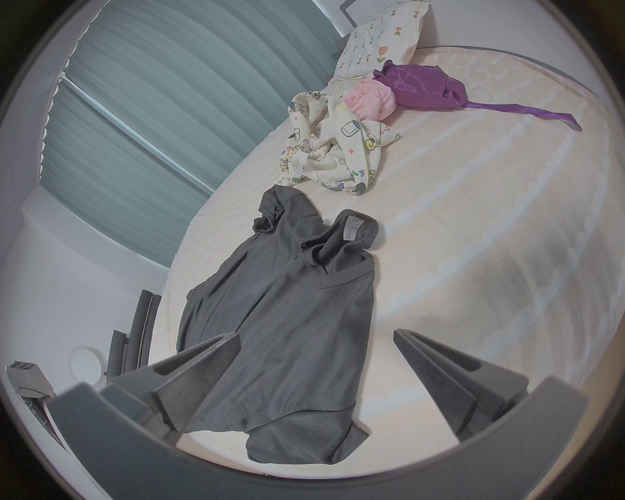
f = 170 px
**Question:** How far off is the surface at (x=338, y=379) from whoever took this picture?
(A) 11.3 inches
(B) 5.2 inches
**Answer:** (B) 5.2 inches

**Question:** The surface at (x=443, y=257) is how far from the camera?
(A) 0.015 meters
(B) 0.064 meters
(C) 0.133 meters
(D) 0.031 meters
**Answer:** (C) 0.133 meters

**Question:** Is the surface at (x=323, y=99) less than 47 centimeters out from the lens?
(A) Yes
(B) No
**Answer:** (A) Yes

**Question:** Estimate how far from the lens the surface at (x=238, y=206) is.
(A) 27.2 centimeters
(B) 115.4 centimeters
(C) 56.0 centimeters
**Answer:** (C) 56.0 centimeters

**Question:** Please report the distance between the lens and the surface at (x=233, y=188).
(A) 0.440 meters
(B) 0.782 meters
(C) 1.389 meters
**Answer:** (B) 0.782 meters

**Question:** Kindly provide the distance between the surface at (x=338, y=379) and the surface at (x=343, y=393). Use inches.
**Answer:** 0.6 inches.

